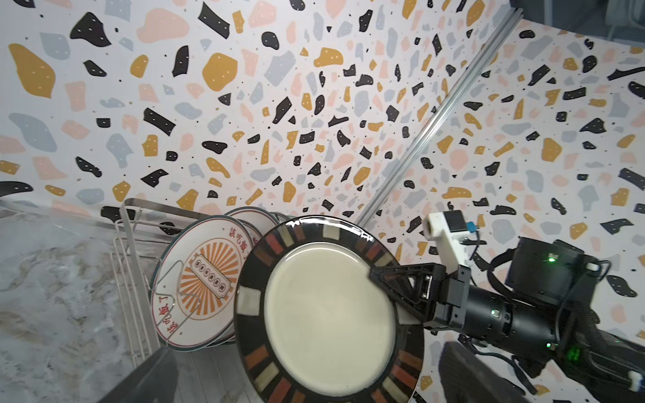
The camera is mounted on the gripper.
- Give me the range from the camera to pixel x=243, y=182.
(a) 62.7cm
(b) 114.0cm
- (a) 62.7cm
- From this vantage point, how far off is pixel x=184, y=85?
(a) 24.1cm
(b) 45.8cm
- (b) 45.8cm
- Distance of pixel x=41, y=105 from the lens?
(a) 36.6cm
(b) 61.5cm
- (a) 36.6cm
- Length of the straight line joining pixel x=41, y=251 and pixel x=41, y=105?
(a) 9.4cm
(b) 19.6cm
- (b) 19.6cm
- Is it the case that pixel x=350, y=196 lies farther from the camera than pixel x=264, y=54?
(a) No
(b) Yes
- (b) Yes
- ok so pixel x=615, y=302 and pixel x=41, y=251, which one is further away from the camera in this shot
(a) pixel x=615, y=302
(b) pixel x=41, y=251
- (a) pixel x=615, y=302
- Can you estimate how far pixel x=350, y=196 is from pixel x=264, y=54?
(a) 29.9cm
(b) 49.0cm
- (b) 49.0cm
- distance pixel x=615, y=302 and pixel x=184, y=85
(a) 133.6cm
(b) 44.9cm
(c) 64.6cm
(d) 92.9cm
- (d) 92.9cm
